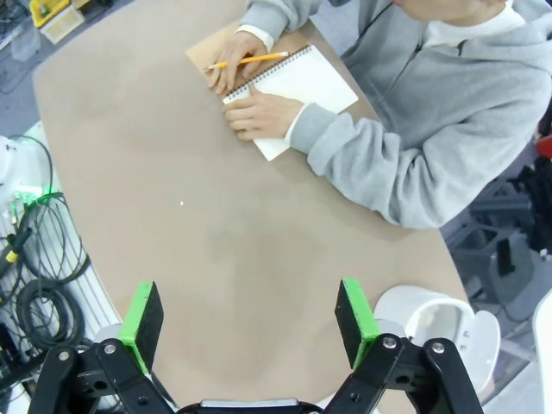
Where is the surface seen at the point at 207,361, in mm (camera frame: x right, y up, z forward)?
(-124, -265, 513)

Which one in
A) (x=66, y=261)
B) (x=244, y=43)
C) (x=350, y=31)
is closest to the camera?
(x=244, y=43)

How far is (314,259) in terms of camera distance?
531 millimetres

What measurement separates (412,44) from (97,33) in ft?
2.129

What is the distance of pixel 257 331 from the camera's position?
1.704ft

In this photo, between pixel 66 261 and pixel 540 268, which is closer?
pixel 66 261

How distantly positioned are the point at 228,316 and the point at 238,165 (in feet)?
0.862

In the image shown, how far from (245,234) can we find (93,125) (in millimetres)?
371

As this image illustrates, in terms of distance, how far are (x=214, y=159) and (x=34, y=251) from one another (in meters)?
0.567

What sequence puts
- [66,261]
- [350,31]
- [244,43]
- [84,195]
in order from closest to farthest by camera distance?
[244,43]
[84,195]
[66,261]
[350,31]

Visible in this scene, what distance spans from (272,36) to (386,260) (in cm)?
45.3

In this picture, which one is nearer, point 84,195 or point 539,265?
point 84,195

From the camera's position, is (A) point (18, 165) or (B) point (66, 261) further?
(B) point (66, 261)

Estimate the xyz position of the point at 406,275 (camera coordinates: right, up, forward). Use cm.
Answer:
(23.8, -11.3, 53.6)

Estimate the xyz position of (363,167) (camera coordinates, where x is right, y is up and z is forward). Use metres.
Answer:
(0.133, 0.071, 0.466)

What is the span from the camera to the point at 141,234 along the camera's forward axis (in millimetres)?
521

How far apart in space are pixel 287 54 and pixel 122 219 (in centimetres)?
42.2

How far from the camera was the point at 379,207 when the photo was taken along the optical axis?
0.479 m

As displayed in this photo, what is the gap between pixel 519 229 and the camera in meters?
1.092

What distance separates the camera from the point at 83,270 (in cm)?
64.6

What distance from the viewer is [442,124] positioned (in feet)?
1.510

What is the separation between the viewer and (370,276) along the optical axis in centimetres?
53.3

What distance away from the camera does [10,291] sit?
2.000 feet
